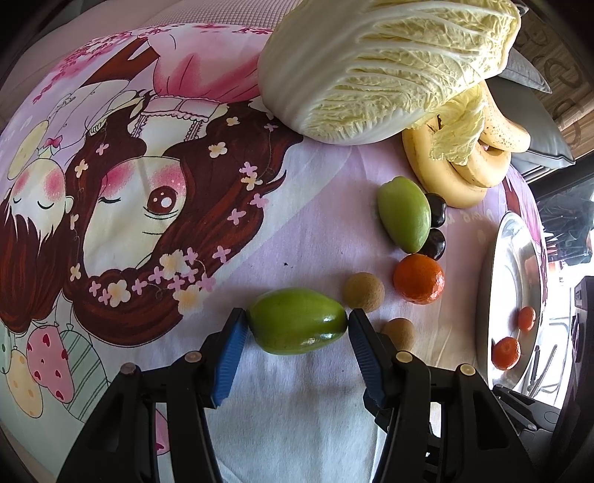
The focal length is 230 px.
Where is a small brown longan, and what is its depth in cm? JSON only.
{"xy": [364, 291], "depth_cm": 12.8}
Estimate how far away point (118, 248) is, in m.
0.11
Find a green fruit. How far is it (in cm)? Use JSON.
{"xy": [289, 321], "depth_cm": 10.4}
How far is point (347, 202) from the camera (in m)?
0.15
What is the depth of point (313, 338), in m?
0.11
